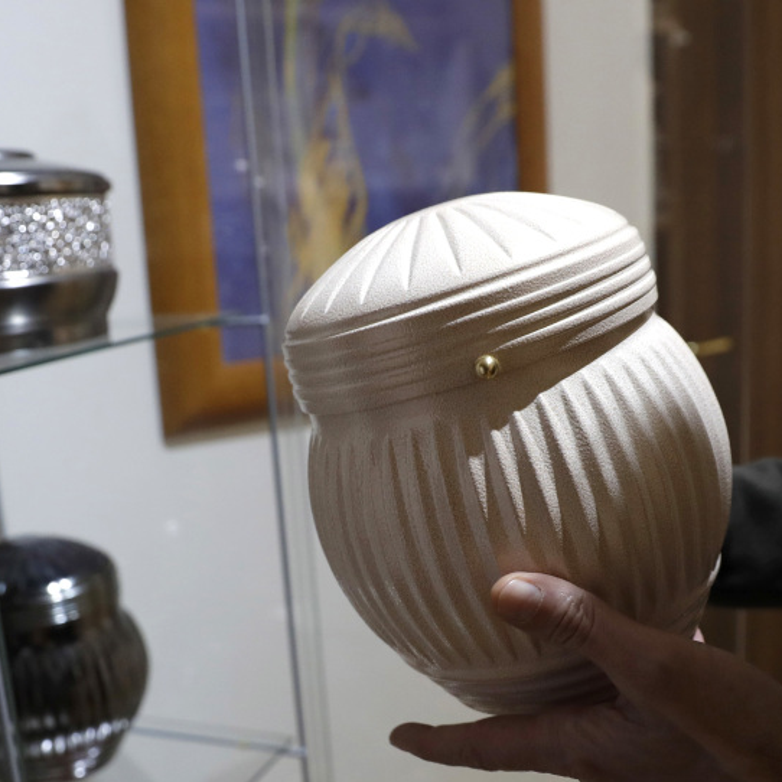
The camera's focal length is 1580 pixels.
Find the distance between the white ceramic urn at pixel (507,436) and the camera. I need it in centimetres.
86.5 cm

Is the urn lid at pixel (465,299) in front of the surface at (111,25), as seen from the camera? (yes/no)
yes

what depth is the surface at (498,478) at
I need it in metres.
0.865 m

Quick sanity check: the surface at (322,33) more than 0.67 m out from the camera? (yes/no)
yes

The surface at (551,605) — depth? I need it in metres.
0.858 m

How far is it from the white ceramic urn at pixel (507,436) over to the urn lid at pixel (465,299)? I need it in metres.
0.078 m

